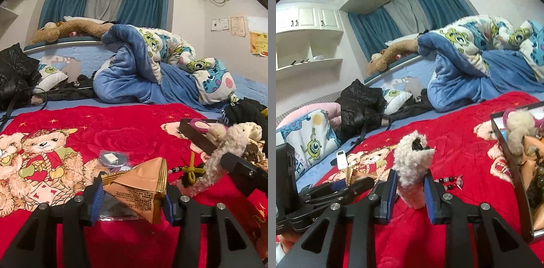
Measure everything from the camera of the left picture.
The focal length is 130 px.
* **farther object (the spot at pixel (26, 110) | the red blanket at (130, 131)):** The spot at pixel (26, 110).
* **sensor-to-spot at pixel (62, 49) distance:** 0.808 m.
* **the spot at pixel (26, 166) depth (from camera):** 0.175 m.
* **the spot at pixel (40, 80) camera range:** 0.692 m.
